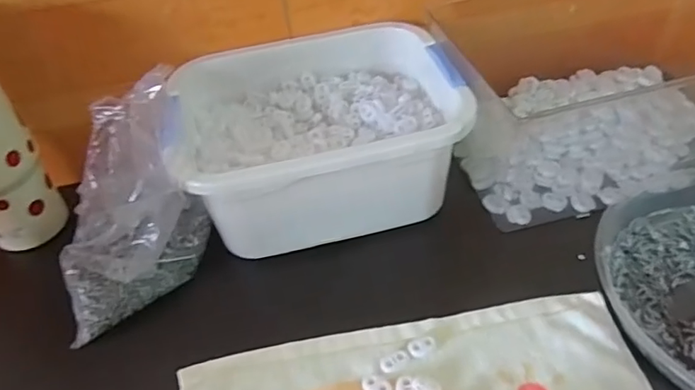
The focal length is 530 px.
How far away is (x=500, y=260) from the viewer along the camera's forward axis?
0.49 m

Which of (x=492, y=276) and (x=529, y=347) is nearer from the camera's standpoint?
(x=529, y=347)

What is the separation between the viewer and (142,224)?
15.94 inches

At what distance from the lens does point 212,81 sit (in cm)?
52.4

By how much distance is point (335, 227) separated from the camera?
466 millimetres

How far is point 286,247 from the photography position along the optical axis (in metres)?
0.47

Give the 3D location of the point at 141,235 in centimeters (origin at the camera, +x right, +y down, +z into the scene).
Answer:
(-15.8, 3.1, 40.8)

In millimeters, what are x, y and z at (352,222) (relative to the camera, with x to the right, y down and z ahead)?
(5, 24, 465)

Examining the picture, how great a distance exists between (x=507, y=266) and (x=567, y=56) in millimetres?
359

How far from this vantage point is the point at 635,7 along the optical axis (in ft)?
2.02

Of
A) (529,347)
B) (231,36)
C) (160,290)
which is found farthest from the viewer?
(231,36)

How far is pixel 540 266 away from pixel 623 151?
0.507ft

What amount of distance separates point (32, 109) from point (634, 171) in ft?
2.00

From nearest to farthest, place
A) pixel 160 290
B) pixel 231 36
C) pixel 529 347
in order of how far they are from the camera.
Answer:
pixel 529 347
pixel 160 290
pixel 231 36

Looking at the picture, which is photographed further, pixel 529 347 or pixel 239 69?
pixel 239 69

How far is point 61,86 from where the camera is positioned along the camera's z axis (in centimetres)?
56.4

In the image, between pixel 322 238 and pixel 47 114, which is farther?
pixel 47 114

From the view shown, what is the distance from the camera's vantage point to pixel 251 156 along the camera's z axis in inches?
17.05

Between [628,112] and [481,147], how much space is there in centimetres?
17.1

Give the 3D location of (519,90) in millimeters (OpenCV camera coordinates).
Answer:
(191, -117, 588)

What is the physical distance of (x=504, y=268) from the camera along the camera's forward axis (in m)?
0.49

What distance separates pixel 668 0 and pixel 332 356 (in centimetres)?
53.1

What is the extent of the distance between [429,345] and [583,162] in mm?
256
